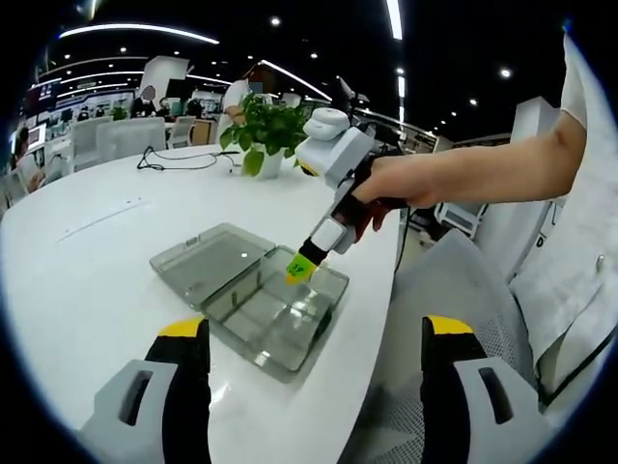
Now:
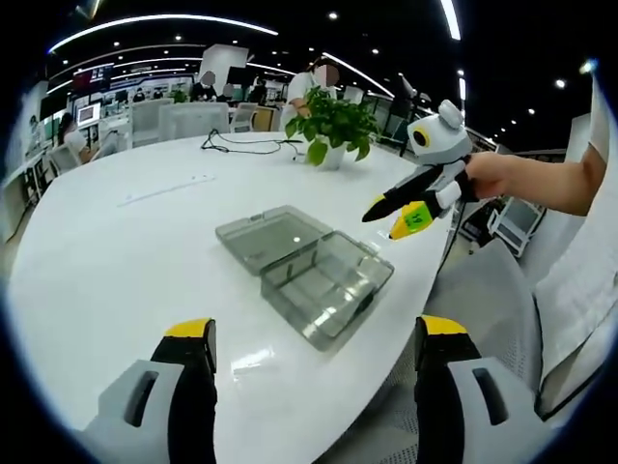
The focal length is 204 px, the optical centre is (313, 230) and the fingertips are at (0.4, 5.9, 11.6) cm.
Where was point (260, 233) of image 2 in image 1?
[198, 259]
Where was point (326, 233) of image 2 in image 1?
[269, 250]
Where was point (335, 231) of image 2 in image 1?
[278, 246]
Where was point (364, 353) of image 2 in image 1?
[334, 377]
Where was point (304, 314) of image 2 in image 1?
[256, 349]
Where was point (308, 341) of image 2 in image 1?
[268, 375]
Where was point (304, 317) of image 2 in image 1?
[256, 351]
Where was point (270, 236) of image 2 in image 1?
[210, 260]
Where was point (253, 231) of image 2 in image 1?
[191, 257]
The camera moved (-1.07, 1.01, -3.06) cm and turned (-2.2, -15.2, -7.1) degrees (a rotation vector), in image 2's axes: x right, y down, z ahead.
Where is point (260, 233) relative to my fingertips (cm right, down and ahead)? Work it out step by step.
Match in image 1: (198, 259)
Lens distortion: too large to triangulate
Depth ≈ 31.8 cm
Right of the camera ≈ -8.5 cm
Down from the camera ≈ 0.5 cm
From the fingertips = (right, down, depth) - fingertips = (-8.5, 0.5, 31.8) - (0.4, 5.9, 11.6) = (-8.9, -5.4, 20.2) cm
If I closed now, would that point be between the fingertips? no
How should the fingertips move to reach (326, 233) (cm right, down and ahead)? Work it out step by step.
Match in image 1: (269, 250)
Lens distortion: small
Corrected for the turn = (269, 250) rotated by (2.2, 15.2, 7.1) degrees = (322, 240)
Shift in y = 240 - 233 = 7 px, too small to triangulate
Depth ≈ 34.7 cm
Right of the camera = (x - centre x) * depth / focal length = (326 - 313) * 34.7 / 204 = 2.2 cm
Down from the camera = (y - centre y) * depth / focal length = (233 - 230) * 34.7 / 204 = 0.5 cm
From the fingertips = (right, down, depth) - fingertips = (2.2, 0.5, 34.7) - (0.4, 5.9, 11.6) = (1.8, -5.4, 23.1) cm
If I closed now, would that point be between the fingertips? no
